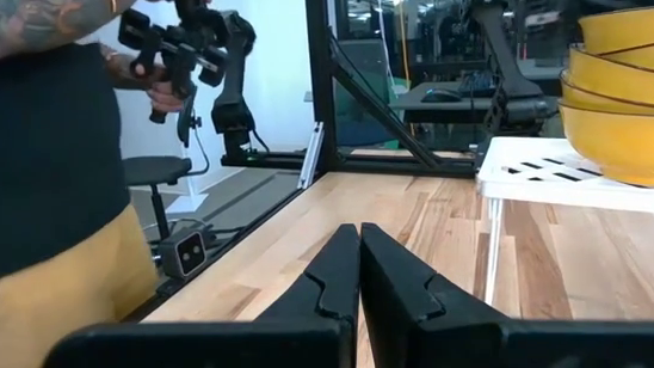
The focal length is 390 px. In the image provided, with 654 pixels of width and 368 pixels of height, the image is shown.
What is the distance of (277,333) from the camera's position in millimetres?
35

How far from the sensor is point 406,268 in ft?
0.250

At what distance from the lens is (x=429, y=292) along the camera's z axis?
2.61 inches

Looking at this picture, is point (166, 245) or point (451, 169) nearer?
point (166, 245)

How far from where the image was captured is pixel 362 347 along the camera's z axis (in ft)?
1.177

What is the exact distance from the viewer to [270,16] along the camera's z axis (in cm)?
302.5

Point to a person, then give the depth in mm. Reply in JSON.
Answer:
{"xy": [20, 136], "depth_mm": 385}

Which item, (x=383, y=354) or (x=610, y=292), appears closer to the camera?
(x=383, y=354)

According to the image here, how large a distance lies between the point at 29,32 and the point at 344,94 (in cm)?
58.2

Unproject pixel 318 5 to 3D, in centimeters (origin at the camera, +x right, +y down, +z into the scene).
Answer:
(-1.7, -34.5, 73.8)

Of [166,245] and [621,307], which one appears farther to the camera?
[166,245]

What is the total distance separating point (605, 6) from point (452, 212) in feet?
1.038

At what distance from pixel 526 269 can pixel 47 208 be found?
532mm

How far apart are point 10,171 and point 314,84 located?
538 mm

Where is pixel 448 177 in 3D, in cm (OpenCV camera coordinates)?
(23.3, -1.3, 74.5)

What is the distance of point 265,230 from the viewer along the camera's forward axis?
1.927 ft

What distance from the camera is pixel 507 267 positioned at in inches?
17.52

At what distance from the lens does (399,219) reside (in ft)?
1.920
